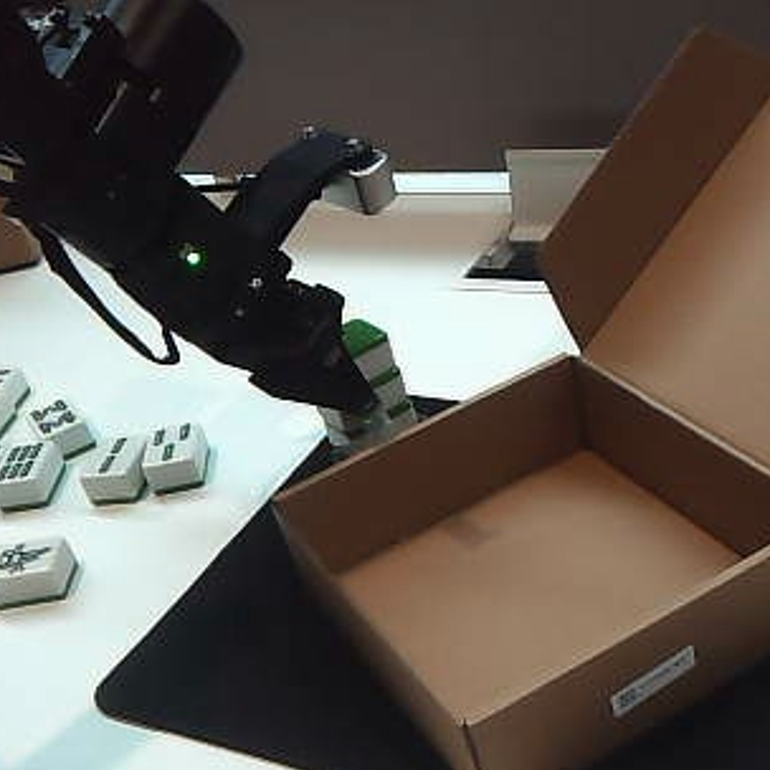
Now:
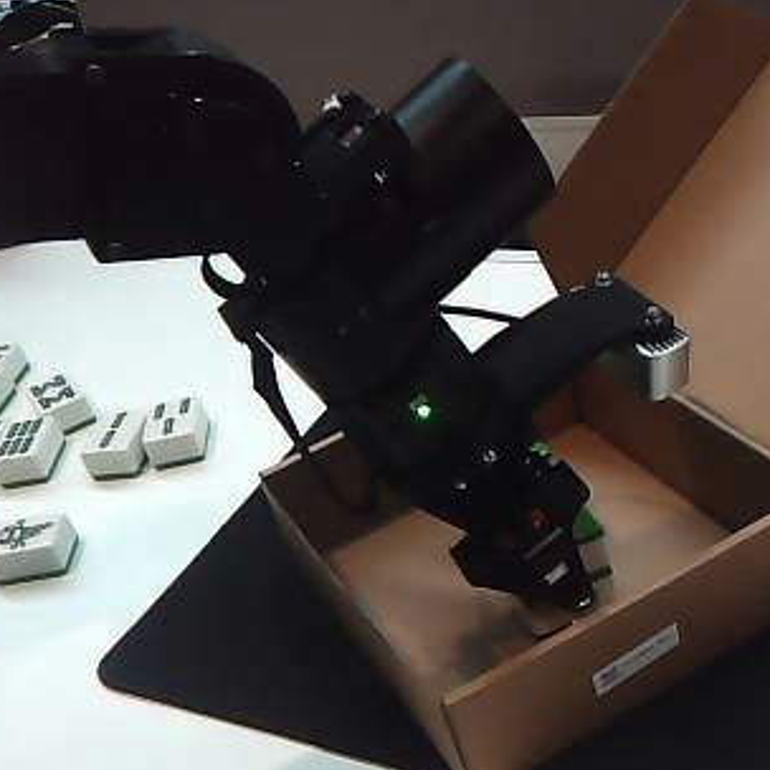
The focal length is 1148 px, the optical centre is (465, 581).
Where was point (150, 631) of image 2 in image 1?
[151, 652]
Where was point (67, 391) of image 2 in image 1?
[67, 416]
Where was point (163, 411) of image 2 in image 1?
[163, 437]
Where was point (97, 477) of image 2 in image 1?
[97, 502]
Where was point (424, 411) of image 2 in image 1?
moved
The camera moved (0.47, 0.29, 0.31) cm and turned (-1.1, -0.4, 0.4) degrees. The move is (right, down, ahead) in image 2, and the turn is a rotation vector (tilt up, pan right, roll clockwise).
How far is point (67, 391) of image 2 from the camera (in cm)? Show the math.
Same point in image 1: (67, 416)
Lens distortion: small
With the camera's turn undone = (67, 416) rotated by (1.1, 0.4, -0.4) degrees = (74, 397)
Shift in x = 74 - 67 = 7 px, too small to triangulate
Depth ~ 77.1 cm
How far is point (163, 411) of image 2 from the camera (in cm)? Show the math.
Same point in image 1: (163, 437)
Lens distortion: small
With the camera's turn undone = (163, 437) rotated by (1.1, 0.4, -0.4) degrees = (170, 417)
Shift in x = 170 - 163 = 7 px, too small to triangulate
Depth ~ 72.5 cm
